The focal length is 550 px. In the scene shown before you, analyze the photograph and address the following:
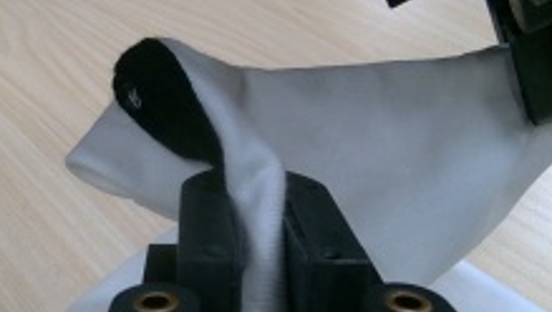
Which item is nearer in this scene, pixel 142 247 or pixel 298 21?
pixel 142 247

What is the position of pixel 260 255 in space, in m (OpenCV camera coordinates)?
(-0.003, 0.016, 0.089)

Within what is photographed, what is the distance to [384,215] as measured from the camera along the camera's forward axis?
0.150 meters

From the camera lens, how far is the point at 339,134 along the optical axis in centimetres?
13.4

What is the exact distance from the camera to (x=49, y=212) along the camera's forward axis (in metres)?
0.250

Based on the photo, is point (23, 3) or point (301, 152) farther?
point (23, 3)

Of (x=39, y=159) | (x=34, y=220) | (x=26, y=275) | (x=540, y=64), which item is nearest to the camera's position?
(x=540, y=64)

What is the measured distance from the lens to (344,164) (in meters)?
0.135

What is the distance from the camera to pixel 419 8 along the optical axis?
432 millimetres

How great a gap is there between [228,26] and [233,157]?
11.83 inches

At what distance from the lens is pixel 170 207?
11.4 cm

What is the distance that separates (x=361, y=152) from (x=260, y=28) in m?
0.271

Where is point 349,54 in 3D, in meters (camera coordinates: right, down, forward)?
(0.046, -0.067, 0.376)

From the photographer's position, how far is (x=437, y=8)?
0.434m

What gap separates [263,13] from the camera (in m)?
0.407

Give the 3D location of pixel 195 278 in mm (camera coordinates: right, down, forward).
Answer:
(-11, 17, 73)

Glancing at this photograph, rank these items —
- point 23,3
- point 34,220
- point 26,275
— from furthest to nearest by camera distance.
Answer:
point 23,3 > point 34,220 > point 26,275

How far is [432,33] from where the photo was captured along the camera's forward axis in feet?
1.324

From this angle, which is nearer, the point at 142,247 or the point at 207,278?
the point at 207,278

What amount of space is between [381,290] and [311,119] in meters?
0.064

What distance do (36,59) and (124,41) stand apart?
0.059 m

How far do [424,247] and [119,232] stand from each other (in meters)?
0.144

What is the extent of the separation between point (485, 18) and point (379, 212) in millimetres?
324
